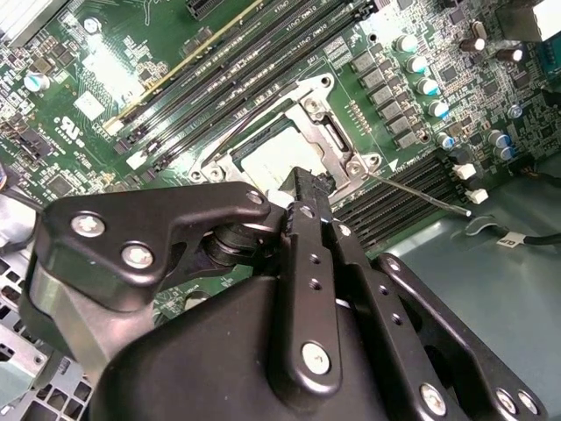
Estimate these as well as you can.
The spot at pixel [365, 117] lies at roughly 20.0cm from the camera.
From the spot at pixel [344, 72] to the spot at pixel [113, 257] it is 16.2cm.
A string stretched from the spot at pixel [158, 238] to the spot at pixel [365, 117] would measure 15.6cm.
